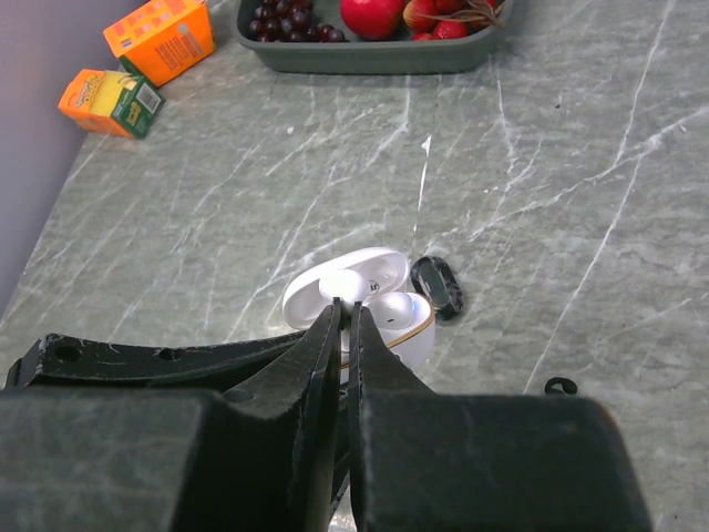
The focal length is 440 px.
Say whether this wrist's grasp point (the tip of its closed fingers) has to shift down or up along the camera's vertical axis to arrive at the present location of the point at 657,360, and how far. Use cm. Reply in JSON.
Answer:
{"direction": "down", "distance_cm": 6.5}

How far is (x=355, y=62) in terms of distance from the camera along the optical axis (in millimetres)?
534

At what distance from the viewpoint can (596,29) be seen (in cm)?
50.9

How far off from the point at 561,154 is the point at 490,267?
0.489 ft

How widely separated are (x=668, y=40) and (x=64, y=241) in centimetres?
77.6

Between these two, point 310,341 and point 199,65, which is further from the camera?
point 199,65

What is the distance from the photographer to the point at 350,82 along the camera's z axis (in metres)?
0.56

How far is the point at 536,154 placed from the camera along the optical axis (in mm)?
468

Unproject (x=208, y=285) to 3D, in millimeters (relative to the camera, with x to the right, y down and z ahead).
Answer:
(-176, 25, 499)

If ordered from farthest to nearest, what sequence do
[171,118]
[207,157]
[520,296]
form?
1. [171,118]
2. [207,157]
3. [520,296]

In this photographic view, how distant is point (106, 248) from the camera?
0.55m

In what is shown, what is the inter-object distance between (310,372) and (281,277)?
1.315 feet

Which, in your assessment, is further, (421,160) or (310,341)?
(421,160)

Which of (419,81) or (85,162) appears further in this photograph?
(85,162)

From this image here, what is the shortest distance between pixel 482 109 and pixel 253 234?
0.998 ft

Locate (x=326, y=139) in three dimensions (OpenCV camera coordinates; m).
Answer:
(-0.045, -0.154, 0.537)

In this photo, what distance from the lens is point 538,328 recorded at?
404 mm

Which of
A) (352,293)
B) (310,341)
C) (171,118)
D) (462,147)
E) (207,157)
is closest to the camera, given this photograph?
(310,341)

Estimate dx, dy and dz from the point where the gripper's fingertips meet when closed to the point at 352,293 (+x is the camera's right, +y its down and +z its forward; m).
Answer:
(0.002, -0.008, 0.012)

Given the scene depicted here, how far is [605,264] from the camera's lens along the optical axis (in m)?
0.41

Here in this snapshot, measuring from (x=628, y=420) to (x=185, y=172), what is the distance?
1.836 ft

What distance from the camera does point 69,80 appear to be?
25.43 inches

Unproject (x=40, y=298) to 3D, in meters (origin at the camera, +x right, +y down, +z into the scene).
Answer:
(-0.410, 0.044, 0.548)

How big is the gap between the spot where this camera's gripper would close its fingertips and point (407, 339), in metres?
0.03

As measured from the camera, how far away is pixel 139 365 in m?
0.15

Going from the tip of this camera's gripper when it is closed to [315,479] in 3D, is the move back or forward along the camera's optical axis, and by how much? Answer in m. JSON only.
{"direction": "back", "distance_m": 0.078}

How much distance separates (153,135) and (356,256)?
0.55 m
